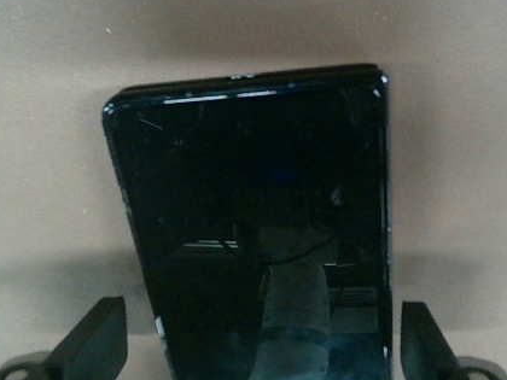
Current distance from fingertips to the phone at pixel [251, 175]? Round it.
about 0.07 meters

